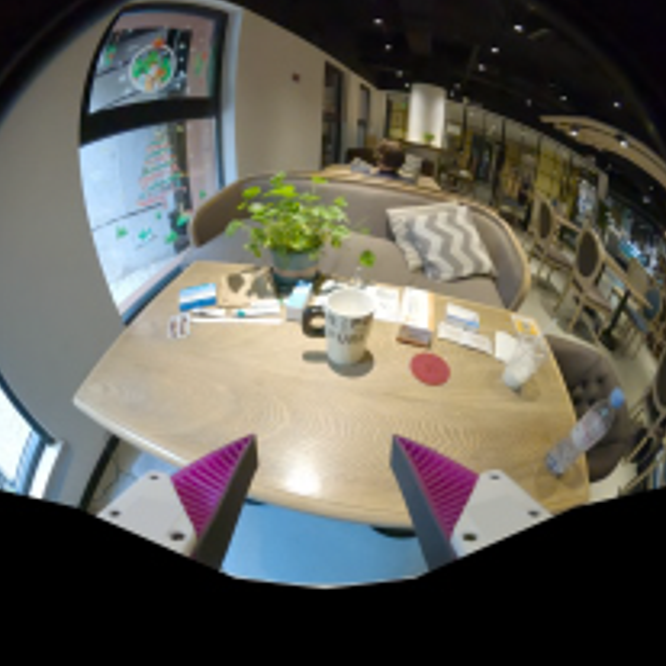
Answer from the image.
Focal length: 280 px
Which is the more faraway one, the point at (x=94, y=310) or the mug at (x=349, y=326)?
A: the mug at (x=349, y=326)
B: the point at (x=94, y=310)
-> B: the point at (x=94, y=310)
Does the camera see the table at (x=191, y=410) from a shorter distance than the point at (x=535, y=165)?
A: No
B: Yes
-> B: Yes
Which one is less deep in the scene, the point at (x=111, y=416) or the point at (x=561, y=307)?
A: the point at (x=561, y=307)
B: the point at (x=111, y=416)
-> B: the point at (x=111, y=416)
Depth-wise, which is further back, the point at (x=249, y=120) or the point at (x=426, y=249)?
A: the point at (x=249, y=120)
B: the point at (x=426, y=249)
-> A: the point at (x=249, y=120)
distance camera the point at (x=497, y=265)
A: 131 cm
B: 232 cm
-> A: 131 cm
